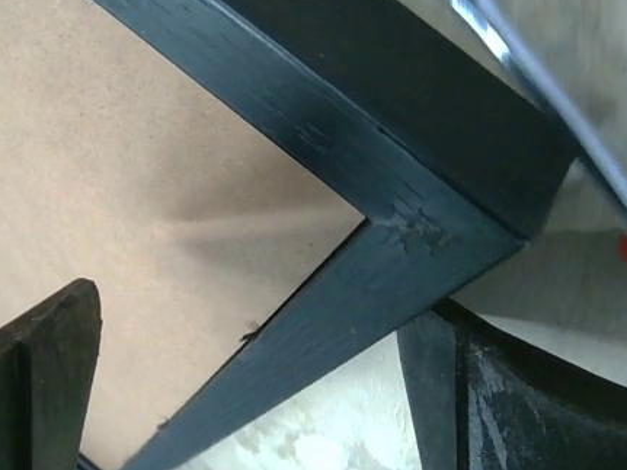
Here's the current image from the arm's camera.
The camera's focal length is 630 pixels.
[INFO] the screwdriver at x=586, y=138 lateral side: right
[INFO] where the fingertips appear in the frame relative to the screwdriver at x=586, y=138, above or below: below
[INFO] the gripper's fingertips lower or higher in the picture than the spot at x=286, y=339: higher
